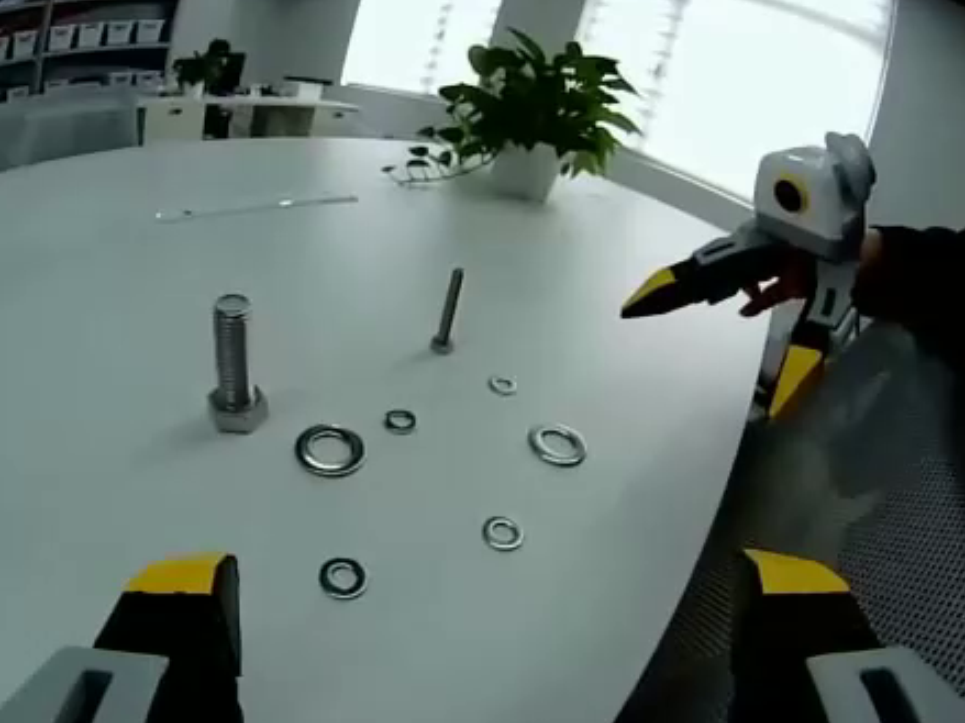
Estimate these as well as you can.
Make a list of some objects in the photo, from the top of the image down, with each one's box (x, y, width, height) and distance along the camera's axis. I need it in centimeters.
1. green potted plant: [407, 29, 230, 173], 80.6 cm
2. green potted plant: [171, 37, 60, 60], 242.6 cm
3. large silver bolt: [209, 294, 59, 139], 21.2 cm
4. metal washer: [481, 516, 42, 36], 20.8 cm

